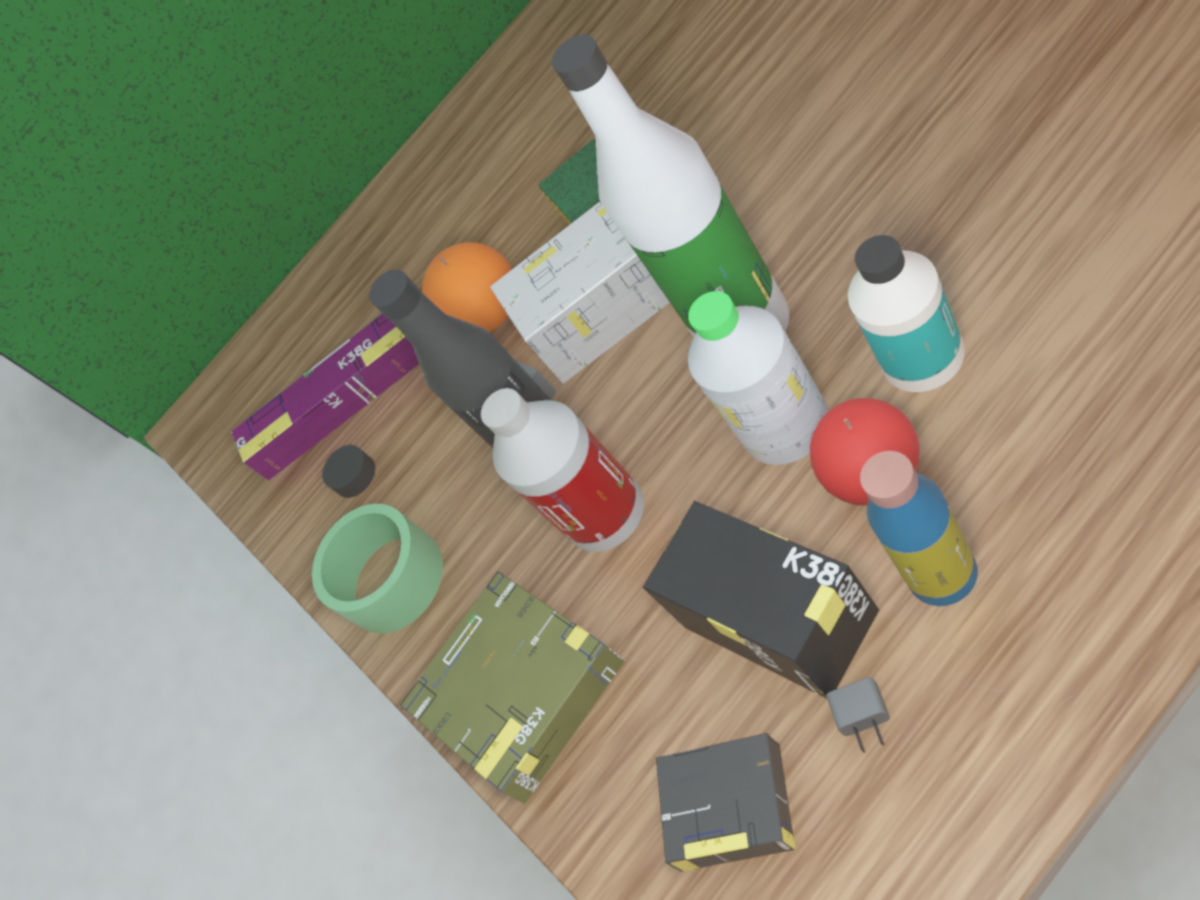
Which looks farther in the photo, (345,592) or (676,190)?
(345,592)

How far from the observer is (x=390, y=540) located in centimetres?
104.5

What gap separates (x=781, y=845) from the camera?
0.765 metres

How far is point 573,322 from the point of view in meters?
1.003

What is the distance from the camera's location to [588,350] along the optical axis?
1.031 meters

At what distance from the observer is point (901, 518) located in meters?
0.721

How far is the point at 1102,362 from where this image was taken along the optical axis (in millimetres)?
842

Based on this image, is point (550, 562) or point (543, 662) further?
point (550, 562)

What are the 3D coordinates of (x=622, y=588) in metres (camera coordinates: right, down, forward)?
(0.017, 0.102, 0.924)

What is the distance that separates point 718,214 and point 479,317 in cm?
28.1

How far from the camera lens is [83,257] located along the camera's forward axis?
3.811 ft

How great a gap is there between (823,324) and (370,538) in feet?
1.332

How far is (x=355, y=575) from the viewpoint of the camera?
40.92 inches

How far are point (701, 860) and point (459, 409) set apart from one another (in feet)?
1.173

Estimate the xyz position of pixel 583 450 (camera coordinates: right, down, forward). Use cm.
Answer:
(-1.1, 0.0, 86.9)

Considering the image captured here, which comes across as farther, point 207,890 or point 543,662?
point 207,890

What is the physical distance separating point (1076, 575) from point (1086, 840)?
2.057 ft
